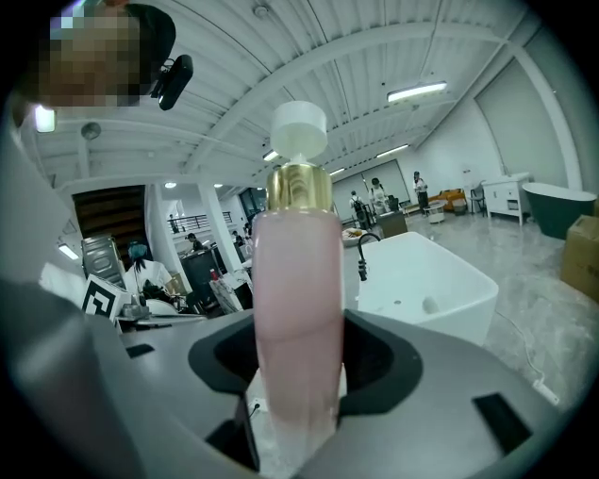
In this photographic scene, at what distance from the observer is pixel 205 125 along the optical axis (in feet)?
4.826

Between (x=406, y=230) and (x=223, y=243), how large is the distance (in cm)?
338.5

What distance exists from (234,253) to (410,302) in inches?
108.30

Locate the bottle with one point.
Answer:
[296, 309]

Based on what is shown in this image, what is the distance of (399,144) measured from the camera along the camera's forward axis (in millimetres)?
3677

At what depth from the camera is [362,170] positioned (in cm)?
532.0

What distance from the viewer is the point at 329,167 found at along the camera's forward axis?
16.184 ft

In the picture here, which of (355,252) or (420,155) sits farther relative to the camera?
(420,155)

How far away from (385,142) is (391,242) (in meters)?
4.273

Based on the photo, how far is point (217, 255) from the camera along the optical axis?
279.4 cm

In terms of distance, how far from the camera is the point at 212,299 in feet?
7.230

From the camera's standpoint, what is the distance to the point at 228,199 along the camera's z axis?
8945mm

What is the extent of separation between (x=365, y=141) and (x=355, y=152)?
0.608m

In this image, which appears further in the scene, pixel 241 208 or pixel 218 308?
pixel 241 208

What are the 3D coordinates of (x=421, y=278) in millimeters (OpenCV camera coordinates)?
(1287, 416, 1199)

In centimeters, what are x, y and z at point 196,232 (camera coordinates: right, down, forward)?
(-638.3, -44.0, 777.4)

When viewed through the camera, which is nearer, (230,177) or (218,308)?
(218,308)

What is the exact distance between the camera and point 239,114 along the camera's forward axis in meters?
1.344
